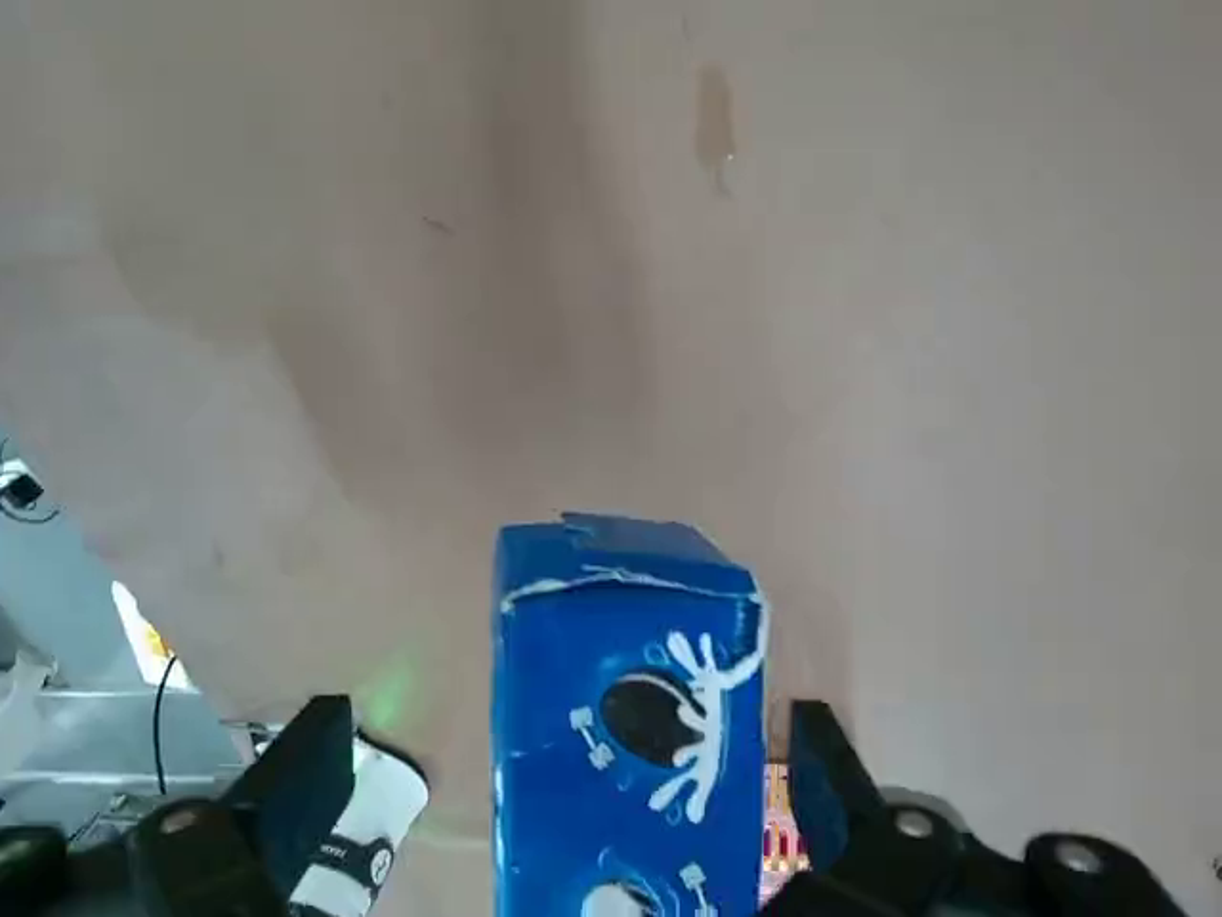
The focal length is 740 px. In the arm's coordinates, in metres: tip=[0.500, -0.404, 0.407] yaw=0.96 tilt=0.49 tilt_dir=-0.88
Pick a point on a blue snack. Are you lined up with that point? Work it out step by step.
Blue snack: at (627, 717)
Spot straight below the gripper: (574, 709)
Offset right in the picture ≈ 0.011 m
Offset up in the picture ≈ 0.005 m
Picture right, in the arm's axes = (cos(yaw), sin(yaw)) = (cos(0.96), sin(0.96)) = (0.574, 0.819)
Picture up, in the arm's axes = (-sin(yaw), cos(yaw)) = (-0.819, 0.574)
Move = offset right × picture right + offset up × picture up = 0.011 × (0.574, 0.819) + 0.005 × (-0.819, 0.574) = (0.002, 0.012) m
Target = tip + move = (0.500, -0.404) + (0.002, 0.012) = (0.502, -0.392) m
Distance to move = √(0.002² + 0.012²) = 0.012 m
Lined up (within 0.02 m)? 0.012 < 0.02, so yes
